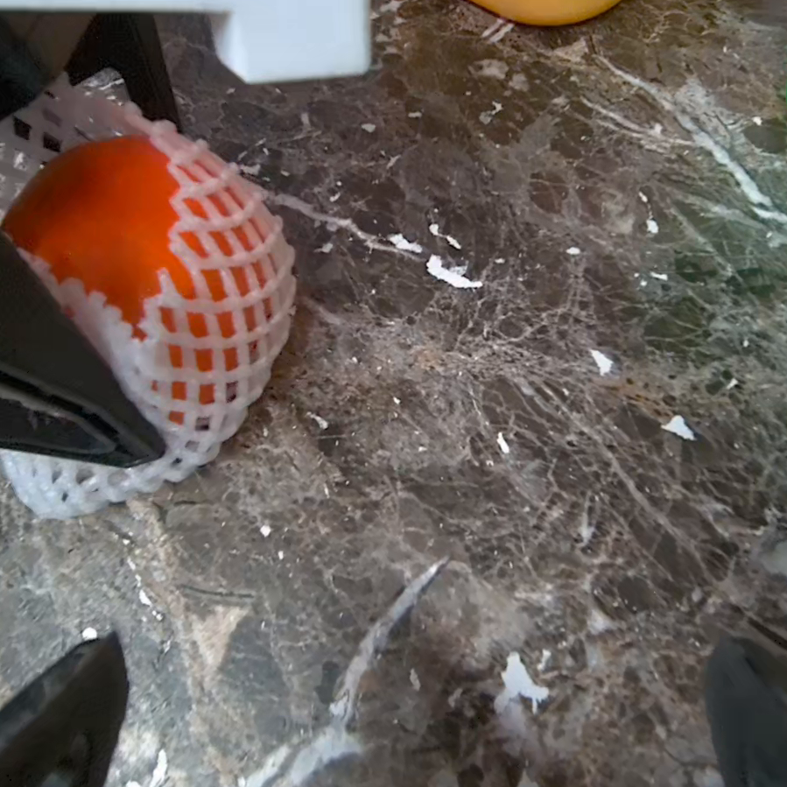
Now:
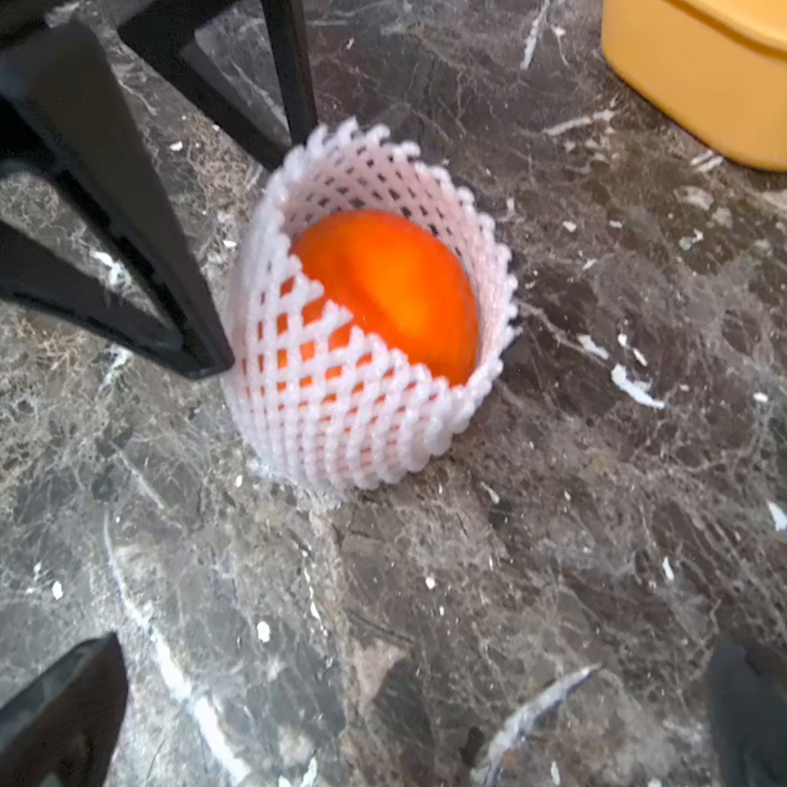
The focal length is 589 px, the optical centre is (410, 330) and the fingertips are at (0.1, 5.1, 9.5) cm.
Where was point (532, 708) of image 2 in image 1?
[385, 623]
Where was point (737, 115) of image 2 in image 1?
out of view
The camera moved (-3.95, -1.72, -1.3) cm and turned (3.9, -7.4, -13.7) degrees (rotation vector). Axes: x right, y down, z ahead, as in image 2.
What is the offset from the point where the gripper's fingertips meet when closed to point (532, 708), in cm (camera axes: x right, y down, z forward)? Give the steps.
In image 1: (385, 623)
Lens distortion: small
Corrected for the turn = (385, 623) rotated by (-3.9, 7.4, 13.7) degrees = (385, 667)
Parallax in x = 385 - 532 = -147 px
Pixels from centre = 385 - 410 = -25 px
Depth = (focal length * move right - pixels from centre * move ahead) / parallax = (589 * (-3.95) - (-25) * (-1.3)) / (-147) = (-2326.55 - 32.5) / (-147) = -2359.05 / (-147) = 16.0 cm
Right of the camera: about 3.3 cm
Down from the camera: about 9.5 cm
Offset = (right, down, depth) - fingertips = (3.3, 9.5, 16.0) - (0.1, 5.1, 9.5) = (3.2, 4.4, 6.5) cm
If I closed now, would that point be between the fingertips? no
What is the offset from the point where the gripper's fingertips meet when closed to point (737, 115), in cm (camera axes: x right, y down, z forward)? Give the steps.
In image 1: out of view, so can't triangulate
Estimated depth: about 25.1 cm
Right of the camera: about 14.0 cm
Down from the camera: about -8.6 cm
Offset = (right, down, depth) - fingertips = (14.0, -8.6, 25.1) - (0.1, 5.1, 9.5) = (13.9, -13.7, 15.6) cm
If I closed now, would that point be between the fingertips? no
